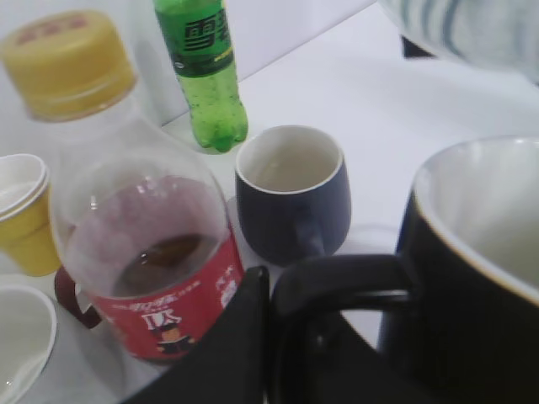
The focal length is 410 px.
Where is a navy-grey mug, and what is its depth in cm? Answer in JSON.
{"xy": [294, 198], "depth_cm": 26.7}
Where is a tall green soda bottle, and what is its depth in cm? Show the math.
Position in the image: (203, 76)
Endpoints: (178, 78), (235, 67)
Size in the image = √((235 − 178)² + (78 − 67)²) = 58 px
Actual size ≈ 5.6 cm
Distance = focal length × actual size / size in the image = 410 × 5.6 / 58 = 39.6 cm
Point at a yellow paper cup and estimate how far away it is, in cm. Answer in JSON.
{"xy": [21, 215], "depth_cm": 30.8}
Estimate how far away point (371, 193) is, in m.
0.373
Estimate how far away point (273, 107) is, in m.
0.492
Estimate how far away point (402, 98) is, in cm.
47.1
